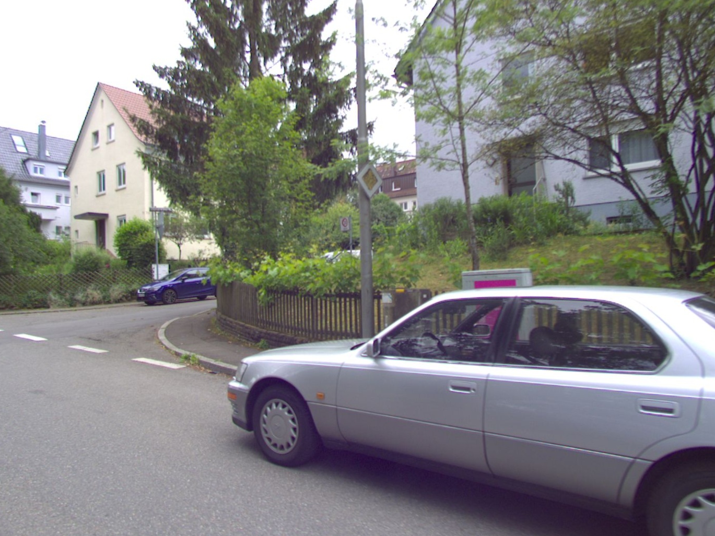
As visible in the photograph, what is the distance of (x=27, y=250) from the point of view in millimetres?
22031

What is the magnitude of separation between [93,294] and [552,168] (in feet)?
60.7

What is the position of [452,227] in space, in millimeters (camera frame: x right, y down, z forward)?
(2723, -1131, 15328)

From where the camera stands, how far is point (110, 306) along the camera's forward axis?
20.8 m

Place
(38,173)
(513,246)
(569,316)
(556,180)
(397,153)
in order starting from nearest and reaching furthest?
1. (569,316)
2. (397,153)
3. (513,246)
4. (556,180)
5. (38,173)

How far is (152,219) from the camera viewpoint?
1107 inches

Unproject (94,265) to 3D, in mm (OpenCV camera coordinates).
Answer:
(-11921, -82, 22704)

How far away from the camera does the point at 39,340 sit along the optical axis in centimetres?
1162

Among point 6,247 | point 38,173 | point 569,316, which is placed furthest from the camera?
point 38,173

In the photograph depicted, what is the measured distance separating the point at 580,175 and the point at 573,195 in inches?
119

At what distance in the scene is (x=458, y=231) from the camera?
14.3 meters

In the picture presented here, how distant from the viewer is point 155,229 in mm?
23378

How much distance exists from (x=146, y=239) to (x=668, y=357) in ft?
77.5

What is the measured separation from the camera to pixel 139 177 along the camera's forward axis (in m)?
28.2

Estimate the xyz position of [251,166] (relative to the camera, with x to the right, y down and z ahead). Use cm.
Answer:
(-238, -222, 1154)

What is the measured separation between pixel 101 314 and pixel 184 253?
1287 centimetres

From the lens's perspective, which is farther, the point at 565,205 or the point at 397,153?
the point at 565,205

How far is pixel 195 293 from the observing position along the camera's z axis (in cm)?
2152

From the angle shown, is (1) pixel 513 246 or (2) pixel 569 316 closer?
(2) pixel 569 316

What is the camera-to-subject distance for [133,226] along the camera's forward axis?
24675mm

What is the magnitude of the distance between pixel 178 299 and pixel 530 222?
14083 millimetres

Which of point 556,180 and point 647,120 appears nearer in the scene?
point 647,120

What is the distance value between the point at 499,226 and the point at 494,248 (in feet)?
3.66
